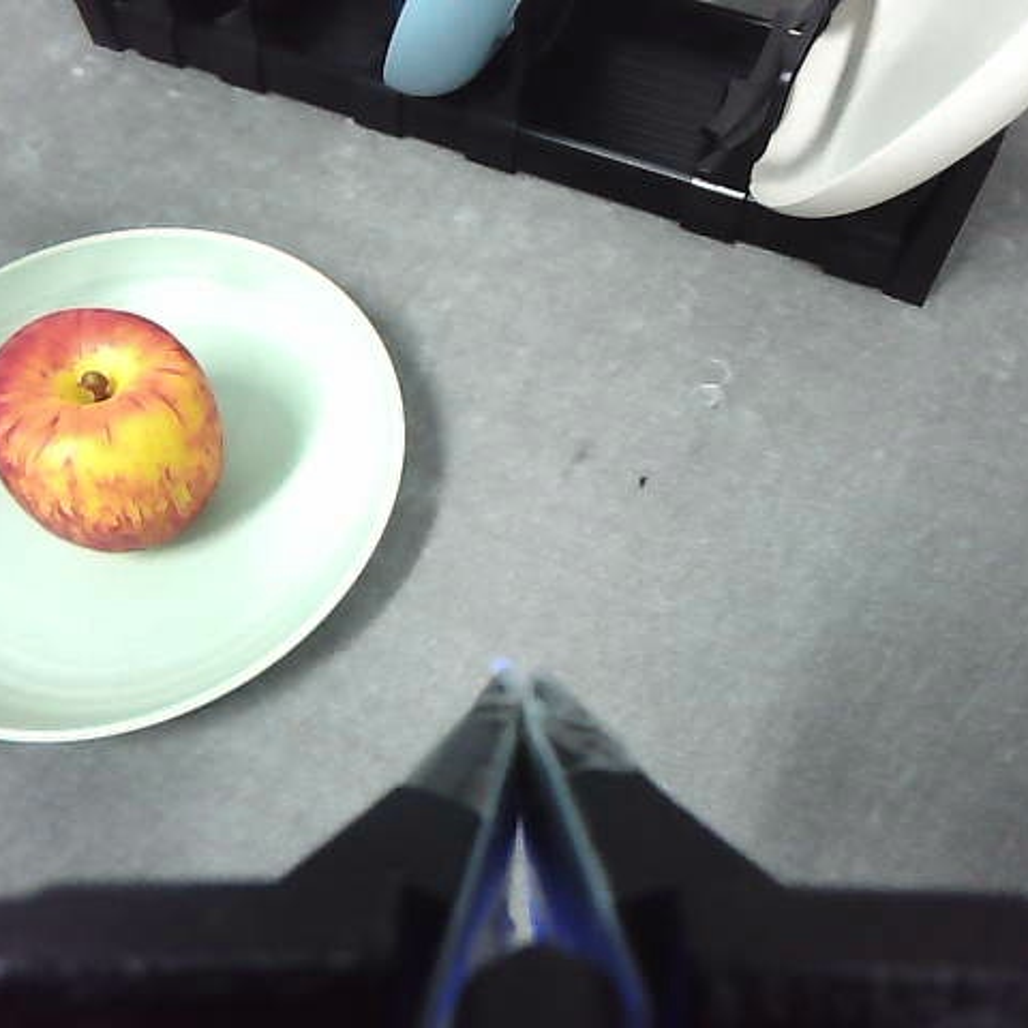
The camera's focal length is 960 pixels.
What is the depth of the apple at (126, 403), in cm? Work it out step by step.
Real span ≈ 6.8 cm
Endpoints: (23, 507), (183, 346)
Apparent span = √((183 - 23)² + (507 - 346)²) = 227 px
Depth = focal length × real span / apparent span = 960 × 6.8 / 227 = 28.8 cm
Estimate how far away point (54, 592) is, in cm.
32.8
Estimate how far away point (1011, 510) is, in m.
0.339
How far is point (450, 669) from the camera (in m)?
0.319
